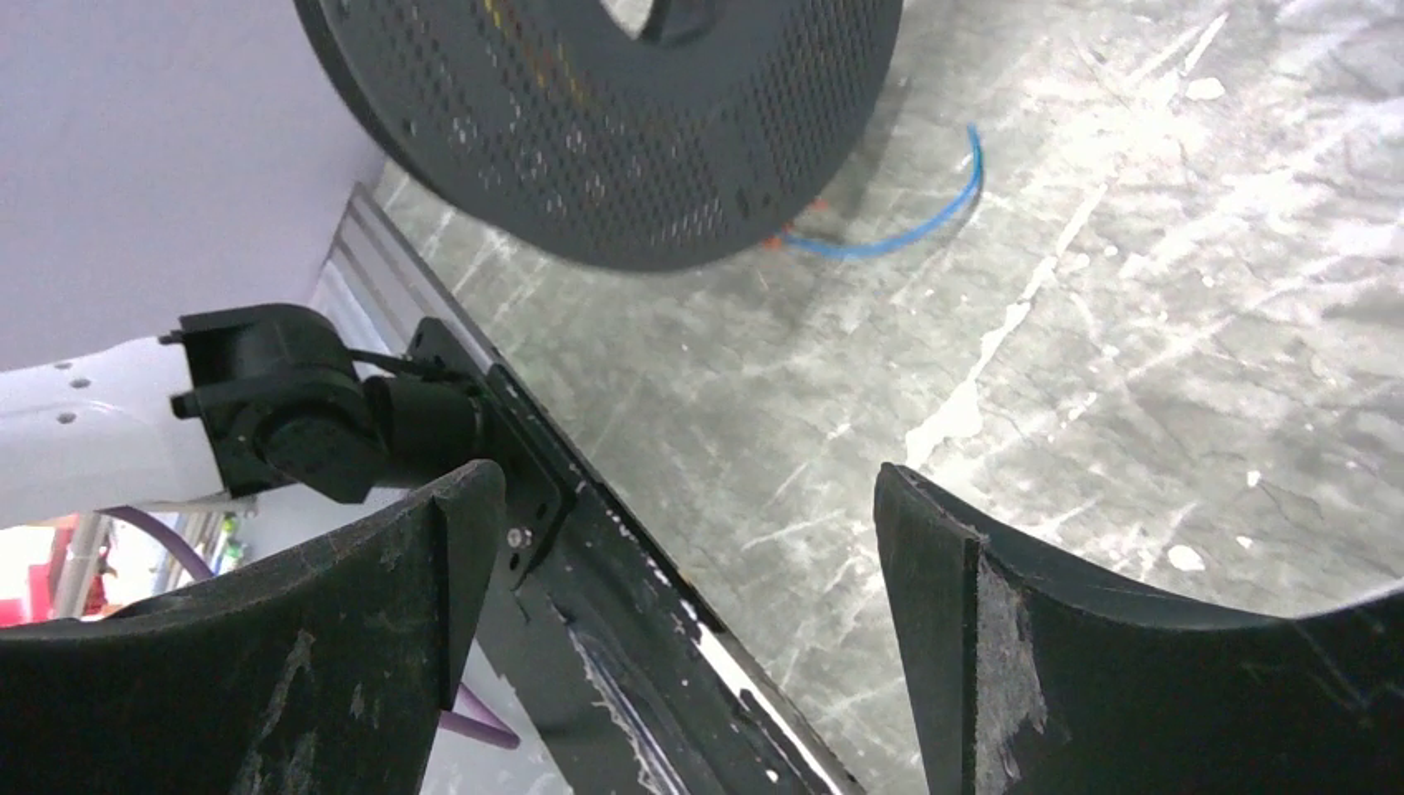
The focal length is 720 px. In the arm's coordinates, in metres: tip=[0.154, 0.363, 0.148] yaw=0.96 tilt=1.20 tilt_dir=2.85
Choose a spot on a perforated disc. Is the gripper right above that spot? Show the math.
Perforated disc: pixel (641, 149)
Going straight down, the gripper lands at: (948, 511)
Offset right in the image ≈ -0.047 m
Offset up in the image ≈ 0.110 m
Image right, in the arm's axes = (cos(yaw), sin(yaw)) = (cos(0.96), sin(0.96)) = (0.574, 0.819)
Image up, in the arm's axes = (-sin(yaw), cos(yaw)) = (-0.819, 0.574)
Move = offset right × image right + offset up × image up = -0.047 × (0.574, 0.819) + 0.110 × (-0.819, 0.574) = (-0.117, 0.025) m
New position = tip + move = (0.154, 0.363) + (-0.117, 0.025) = (0.037, 0.388) m
Length of the move = √((-0.117)² + 0.025²) = 0.120 m
Lined up (within 0.02 m)? 0.120 ≥ 0.02, so no
